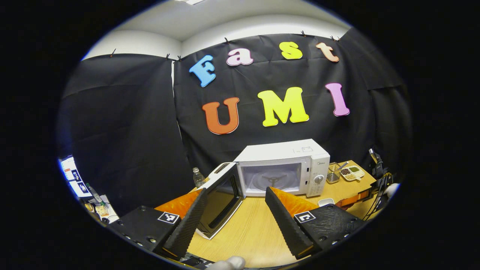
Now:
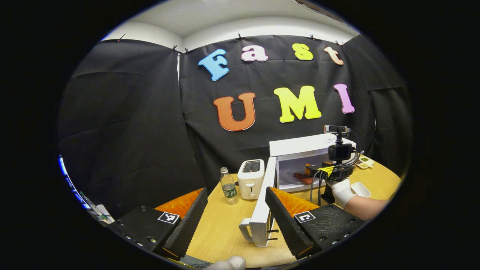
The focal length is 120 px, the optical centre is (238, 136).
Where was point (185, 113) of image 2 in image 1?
[178, 117]
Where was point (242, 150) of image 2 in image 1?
[227, 151]
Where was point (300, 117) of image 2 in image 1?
[284, 121]
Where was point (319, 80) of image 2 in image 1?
[309, 80]
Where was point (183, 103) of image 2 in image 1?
[176, 109]
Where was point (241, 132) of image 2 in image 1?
[226, 135]
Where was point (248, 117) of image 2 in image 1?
[232, 121]
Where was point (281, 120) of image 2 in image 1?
[264, 124]
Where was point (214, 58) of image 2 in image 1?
[203, 65]
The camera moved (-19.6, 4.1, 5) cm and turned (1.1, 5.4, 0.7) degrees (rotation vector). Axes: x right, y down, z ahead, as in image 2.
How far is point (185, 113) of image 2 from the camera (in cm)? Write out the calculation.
In image 1: (178, 117)
Lens distortion: too large to triangulate
Depth ≈ 81.0 cm
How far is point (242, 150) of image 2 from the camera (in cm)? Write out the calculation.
In image 1: (227, 151)
Lens distortion: small
Without the rotation = (227, 151) rotated by (-1.1, -5.4, -0.7) degrees = (216, 154)
Disparity in x = 216 - 242 = -26 px
Pixels from centre = 216 - 238 = -22 px
Depth = (focal length * move right - pixels from centre * move ahead) / disparity = (120 * (-19.6) - (-22) * 5) / (-26) = (-2352 - (-110)) / (-26) = -2242 / (-26) = 86.2 cm
